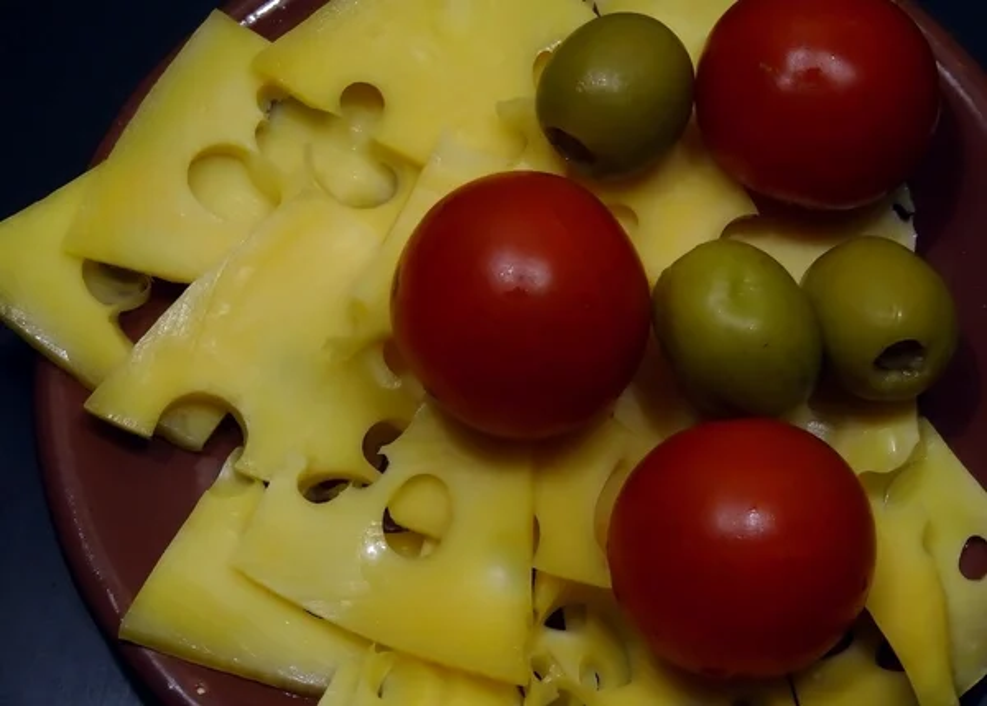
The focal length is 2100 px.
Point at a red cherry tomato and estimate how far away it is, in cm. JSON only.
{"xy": [742, 548], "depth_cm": 23.2}
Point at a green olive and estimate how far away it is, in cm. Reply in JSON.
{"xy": [737, 331], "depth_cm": 24.0}
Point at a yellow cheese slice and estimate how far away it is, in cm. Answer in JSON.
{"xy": [270, 344], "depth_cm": 25.5}
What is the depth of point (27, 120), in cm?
30.8
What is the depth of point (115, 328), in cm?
26.1
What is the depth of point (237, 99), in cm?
26.6
